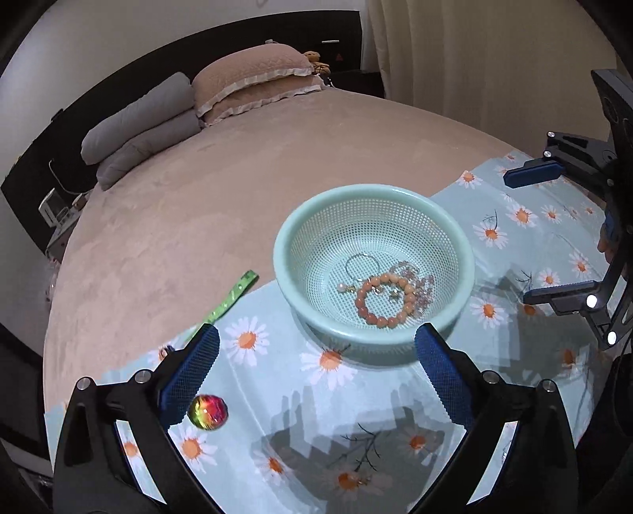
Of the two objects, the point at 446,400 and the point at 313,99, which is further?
the point at 313,99

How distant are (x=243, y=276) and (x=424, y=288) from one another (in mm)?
233

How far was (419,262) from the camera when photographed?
30.5 centimetres

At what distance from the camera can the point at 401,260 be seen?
315 mm

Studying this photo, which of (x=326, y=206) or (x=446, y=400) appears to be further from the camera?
(x=326, y=206)

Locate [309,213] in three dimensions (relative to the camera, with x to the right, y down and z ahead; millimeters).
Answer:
(-7, -52, 286)

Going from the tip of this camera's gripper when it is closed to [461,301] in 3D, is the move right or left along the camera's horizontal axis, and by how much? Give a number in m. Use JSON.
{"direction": "right", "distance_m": 0.129}

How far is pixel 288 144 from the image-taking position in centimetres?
61.5

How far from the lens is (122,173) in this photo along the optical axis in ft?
2.760

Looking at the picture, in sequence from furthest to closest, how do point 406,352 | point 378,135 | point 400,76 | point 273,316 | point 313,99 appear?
1. point 400,76
2. point 313,99
3. point 378,135
4. point 273,316
5. point 406,352

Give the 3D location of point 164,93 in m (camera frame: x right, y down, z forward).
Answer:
(-0.702, -0.761, 0.776)

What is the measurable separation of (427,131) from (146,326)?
31.67 inches

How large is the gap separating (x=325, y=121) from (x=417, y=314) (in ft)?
2.247

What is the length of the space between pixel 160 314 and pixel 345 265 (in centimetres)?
28.5

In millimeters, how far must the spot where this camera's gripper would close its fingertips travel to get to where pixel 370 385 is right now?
140

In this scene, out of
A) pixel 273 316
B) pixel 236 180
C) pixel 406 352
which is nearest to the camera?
pixel 406 352

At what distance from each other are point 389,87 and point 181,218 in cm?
154.5

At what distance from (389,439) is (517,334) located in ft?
0.656

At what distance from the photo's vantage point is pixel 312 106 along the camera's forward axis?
85.8 cm

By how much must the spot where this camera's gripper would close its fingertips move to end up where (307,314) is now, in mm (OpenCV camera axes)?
(-7, 12, 65)

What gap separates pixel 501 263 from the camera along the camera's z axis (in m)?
0.277

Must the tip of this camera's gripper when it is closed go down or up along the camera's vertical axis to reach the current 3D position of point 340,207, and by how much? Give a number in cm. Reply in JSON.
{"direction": "up", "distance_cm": 10.0}

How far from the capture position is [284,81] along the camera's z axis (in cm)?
102.8

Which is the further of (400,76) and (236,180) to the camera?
(400,76)

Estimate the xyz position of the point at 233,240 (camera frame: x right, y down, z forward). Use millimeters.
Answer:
(-134, -27, 379)

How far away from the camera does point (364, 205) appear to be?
31.4 cm

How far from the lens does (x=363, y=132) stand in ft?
1.982
